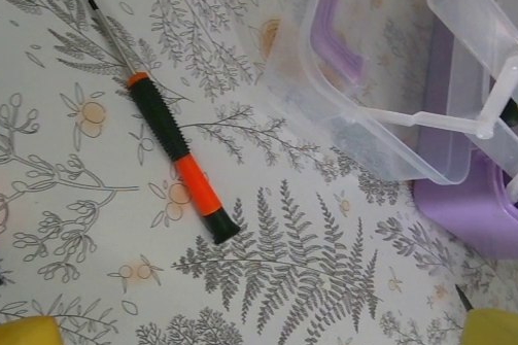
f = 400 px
If you had to nudge the purple handle out of the gripper's reach, which direction, right or left, in the camera frame would you nudge it?
right

Nudging the purple handle sideways with fingers on its left side in the camera's view: toward the gripper or away from the gripper?
away from the gripper

